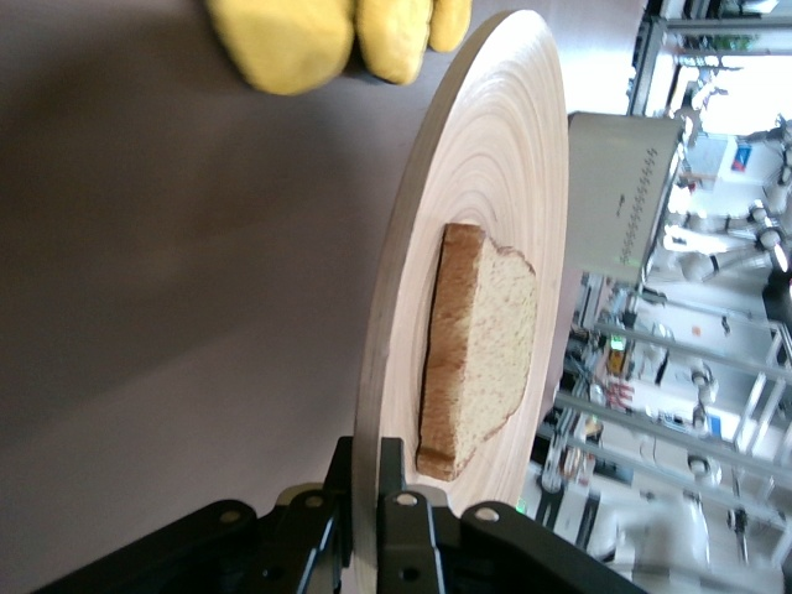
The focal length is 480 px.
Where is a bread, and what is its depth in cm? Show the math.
Position in the image: (483, 321)
Opposite edges: (466, 462), (491, 242)
Size in the image = sqrt((491 - 466)**2 + (462 - 242)**2) = 221 px
Actual size ~ 10.4 cm
Distance from the camera = focal length * actual size / size in the image = 480 * 10.4 / 221 = 22.6 cm
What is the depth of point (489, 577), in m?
0.106
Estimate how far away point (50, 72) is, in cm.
15.8
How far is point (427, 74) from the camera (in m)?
0.368
